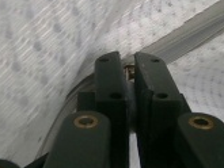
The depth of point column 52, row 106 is 10.3 centimeters.
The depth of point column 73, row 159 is 6.2 centimeters.
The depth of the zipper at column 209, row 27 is 13.9 centimeters.
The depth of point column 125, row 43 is 12.5 centimeters.
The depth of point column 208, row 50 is 13.6 centimeters.
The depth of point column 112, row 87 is 8.9 centimeters.
